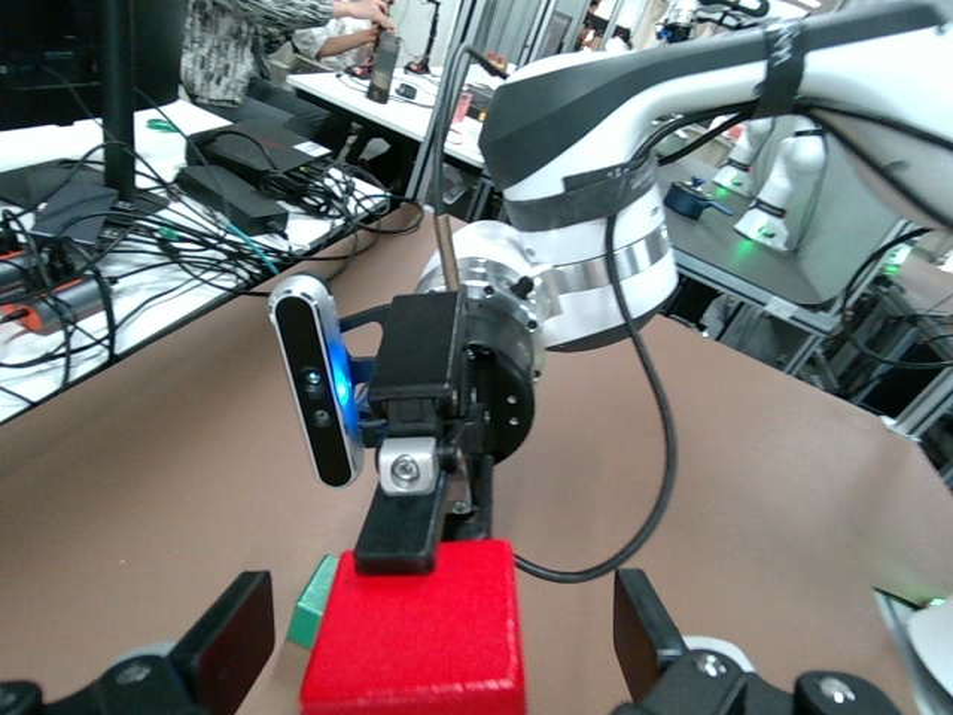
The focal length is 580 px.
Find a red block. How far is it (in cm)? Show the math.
Position in the image: (416, 624)
Edges: (320, 627), (518, 627)
Size in the image = 518 - 320 = 198 px
Real size: about 5.5 cm
Distance from the camera = focal length * real size / size in the image = 580 * 5.5 / 198 = 16.1 cm
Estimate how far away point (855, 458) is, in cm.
110.1
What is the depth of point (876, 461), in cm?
112.1
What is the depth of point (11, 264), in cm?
61.5
